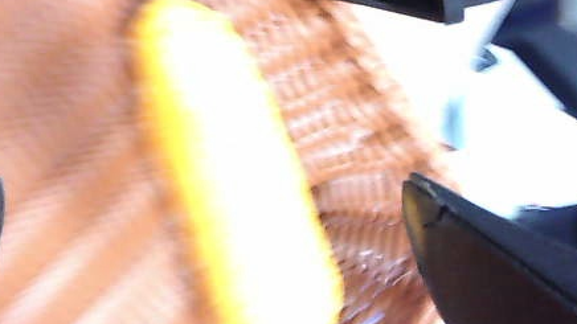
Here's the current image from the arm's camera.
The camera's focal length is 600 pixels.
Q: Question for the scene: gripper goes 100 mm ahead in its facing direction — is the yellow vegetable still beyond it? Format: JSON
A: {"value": false}
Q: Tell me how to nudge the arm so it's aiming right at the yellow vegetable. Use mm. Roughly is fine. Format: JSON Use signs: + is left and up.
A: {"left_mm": -26, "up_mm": -86}
